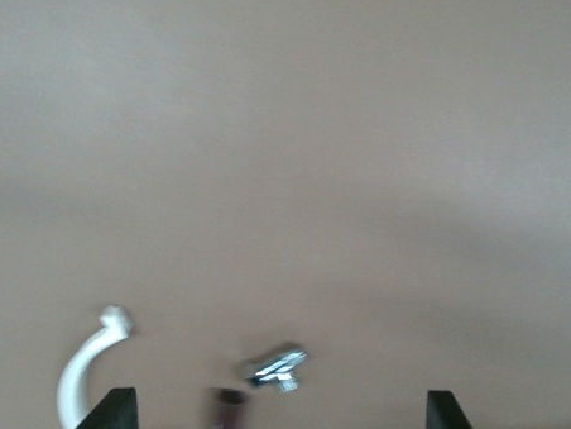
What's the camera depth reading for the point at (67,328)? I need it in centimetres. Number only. 48.7
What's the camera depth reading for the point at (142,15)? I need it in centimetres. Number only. 44.4
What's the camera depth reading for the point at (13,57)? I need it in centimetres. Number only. 44.9
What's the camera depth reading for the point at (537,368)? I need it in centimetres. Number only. 50.0
